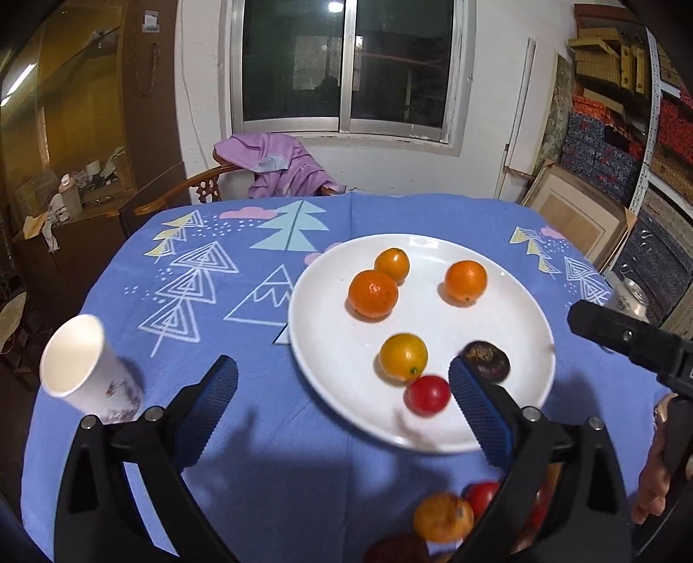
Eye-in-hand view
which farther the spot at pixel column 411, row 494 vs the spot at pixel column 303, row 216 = the spot at pixel column 303, row 216
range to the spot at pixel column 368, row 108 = 1101 millimeters
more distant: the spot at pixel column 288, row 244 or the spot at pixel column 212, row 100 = the spot at pixel column 212, row 100
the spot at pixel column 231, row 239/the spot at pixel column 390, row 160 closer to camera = the spot at pixel column 231, row 239
